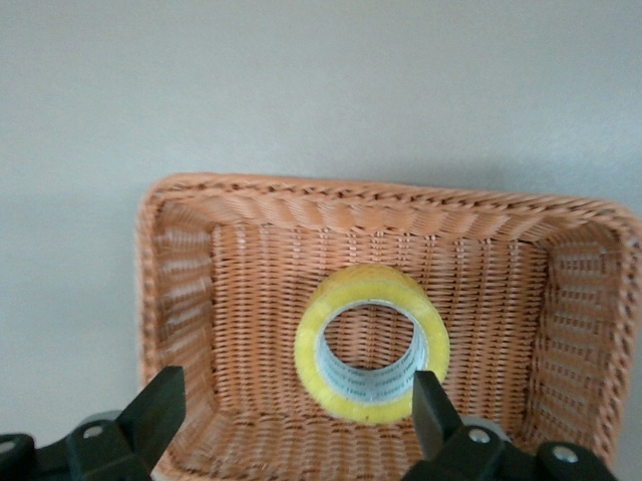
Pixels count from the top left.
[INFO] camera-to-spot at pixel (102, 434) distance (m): 0.10
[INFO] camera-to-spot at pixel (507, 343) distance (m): 0.32
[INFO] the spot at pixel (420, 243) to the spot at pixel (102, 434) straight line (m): 0.26
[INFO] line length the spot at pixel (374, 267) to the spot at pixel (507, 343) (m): 0.13
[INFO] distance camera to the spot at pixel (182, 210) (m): 0.28
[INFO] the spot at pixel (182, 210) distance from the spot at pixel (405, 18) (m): 0.22
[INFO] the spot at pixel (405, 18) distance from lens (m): 0.30
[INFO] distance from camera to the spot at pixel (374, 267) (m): 0.31
